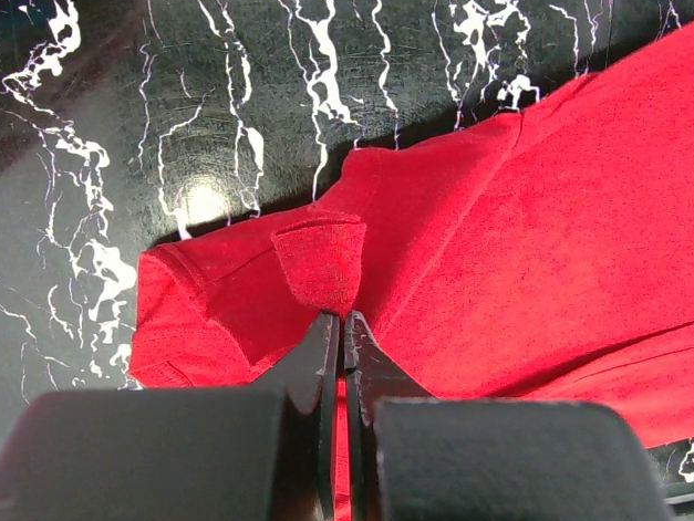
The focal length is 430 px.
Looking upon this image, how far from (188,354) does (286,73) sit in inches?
7.98

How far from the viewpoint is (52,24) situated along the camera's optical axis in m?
0.248

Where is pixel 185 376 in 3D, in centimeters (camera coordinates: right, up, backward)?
(-11.7, -8.4, -31.1)

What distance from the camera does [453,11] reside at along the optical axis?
272mm

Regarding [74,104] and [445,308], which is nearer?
[74,104]

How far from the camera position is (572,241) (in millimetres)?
316

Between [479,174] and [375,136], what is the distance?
7.9 cm

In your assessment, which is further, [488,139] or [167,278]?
[167,278]

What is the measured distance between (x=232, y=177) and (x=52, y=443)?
27.0 centimetres

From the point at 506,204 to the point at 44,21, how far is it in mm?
305

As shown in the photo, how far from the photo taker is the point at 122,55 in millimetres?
257

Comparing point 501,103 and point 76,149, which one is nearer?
point 76,149

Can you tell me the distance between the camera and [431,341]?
0.322 meters

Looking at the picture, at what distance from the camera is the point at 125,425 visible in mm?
31

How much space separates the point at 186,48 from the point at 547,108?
0.750ft

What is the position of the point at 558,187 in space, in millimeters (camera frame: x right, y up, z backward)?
(148, 51, -299)

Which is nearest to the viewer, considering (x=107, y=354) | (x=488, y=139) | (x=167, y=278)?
(x=488, y=139)

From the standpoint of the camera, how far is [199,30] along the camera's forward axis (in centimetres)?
25.8

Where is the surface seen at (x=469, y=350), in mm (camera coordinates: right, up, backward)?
(95, -69, -331)

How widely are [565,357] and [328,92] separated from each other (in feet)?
0.900

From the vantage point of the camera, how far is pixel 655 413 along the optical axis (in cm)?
36.8

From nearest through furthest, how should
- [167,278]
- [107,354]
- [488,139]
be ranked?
1. [488,139]
2. [167,278]
3. [107,354]

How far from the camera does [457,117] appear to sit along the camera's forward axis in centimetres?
29.2
